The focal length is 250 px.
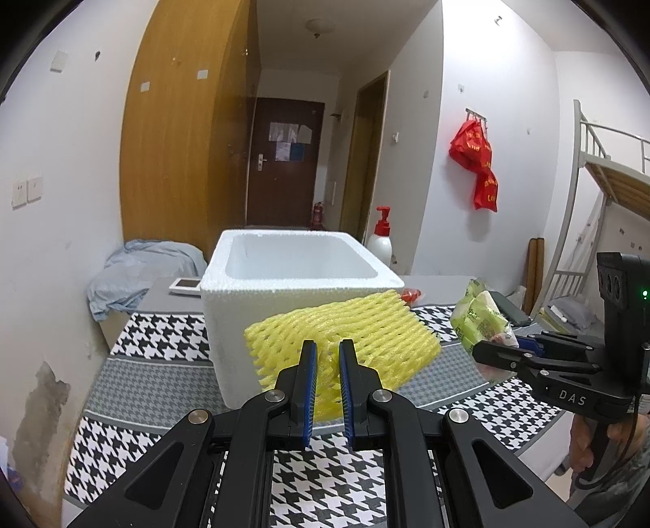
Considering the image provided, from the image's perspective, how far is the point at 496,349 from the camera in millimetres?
156

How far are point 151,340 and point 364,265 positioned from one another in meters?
0.340

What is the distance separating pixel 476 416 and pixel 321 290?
0.278 metres

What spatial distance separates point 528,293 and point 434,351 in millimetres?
2498

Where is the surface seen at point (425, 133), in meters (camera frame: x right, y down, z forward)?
(0.629, -0.950, 1.301)

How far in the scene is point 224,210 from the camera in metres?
1.814

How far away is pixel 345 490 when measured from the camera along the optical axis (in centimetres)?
17.7

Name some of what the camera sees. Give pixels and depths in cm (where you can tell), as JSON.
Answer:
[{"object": "yellow foam fruit net", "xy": [366, 329]}, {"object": "metal bunk bed", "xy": [609, 171]}, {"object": "white styrofoam box", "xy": [230, 332], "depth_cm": 19.1}, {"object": "dark brown door", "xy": [284, 163], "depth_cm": 344.9}, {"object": "red bag", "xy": [477, 167], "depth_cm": 123.3}, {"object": "tabletop", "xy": [154, 378], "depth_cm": 25.8}]

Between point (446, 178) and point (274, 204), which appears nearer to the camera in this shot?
point (446, 178)

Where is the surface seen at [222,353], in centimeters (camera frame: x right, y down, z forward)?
(-9.2, 6.2, 19.9)

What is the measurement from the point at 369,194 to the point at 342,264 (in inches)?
83.70

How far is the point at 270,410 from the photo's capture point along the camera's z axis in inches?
2.80

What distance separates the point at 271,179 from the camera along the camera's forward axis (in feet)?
11.533

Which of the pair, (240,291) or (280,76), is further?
(280,76)

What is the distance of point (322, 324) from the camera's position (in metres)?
0.138

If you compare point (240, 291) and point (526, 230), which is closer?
point (240, 291)

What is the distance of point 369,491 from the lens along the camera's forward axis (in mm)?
177

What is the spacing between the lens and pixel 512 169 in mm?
1378
